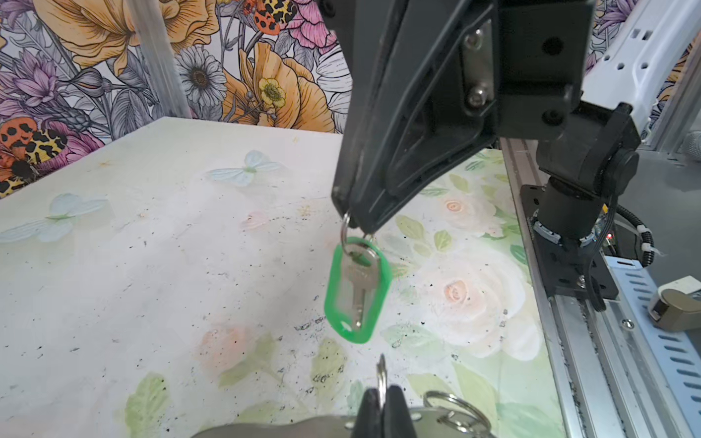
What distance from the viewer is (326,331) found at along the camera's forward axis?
31.3 cm

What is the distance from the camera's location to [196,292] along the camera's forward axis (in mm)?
363

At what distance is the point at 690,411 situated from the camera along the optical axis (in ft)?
0.755

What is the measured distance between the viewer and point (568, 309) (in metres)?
0.314

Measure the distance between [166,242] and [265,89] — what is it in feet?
1.463

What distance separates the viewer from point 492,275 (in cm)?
35.5

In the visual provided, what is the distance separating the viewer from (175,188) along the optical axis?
534 mm

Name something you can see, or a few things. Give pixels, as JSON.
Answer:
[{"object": "key ring", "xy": [359, 291]}]

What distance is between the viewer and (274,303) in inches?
13.53

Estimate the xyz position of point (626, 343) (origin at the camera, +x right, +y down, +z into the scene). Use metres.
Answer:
(0.252, 0.106, 0.278)

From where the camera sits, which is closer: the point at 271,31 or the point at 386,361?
the point at 386,361

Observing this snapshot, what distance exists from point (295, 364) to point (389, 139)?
9.64 inches

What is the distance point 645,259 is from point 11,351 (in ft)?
2.095

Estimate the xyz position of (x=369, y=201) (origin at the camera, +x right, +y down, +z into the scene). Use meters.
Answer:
(0.006, -0.005, 0.095)

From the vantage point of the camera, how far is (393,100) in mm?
95

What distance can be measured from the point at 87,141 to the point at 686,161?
108.4 cm

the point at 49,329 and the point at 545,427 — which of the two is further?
the point at 49,329

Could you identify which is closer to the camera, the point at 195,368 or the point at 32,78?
the point at 195,368
